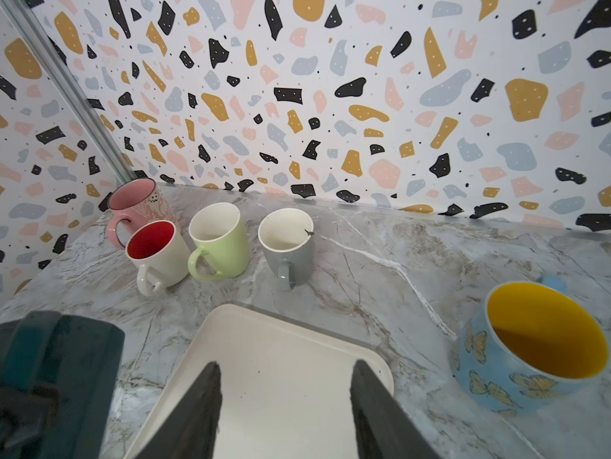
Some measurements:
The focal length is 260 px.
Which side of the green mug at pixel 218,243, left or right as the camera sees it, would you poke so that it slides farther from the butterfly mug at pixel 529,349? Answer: Right
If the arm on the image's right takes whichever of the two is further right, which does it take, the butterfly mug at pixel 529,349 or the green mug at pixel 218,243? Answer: The butterfly mug
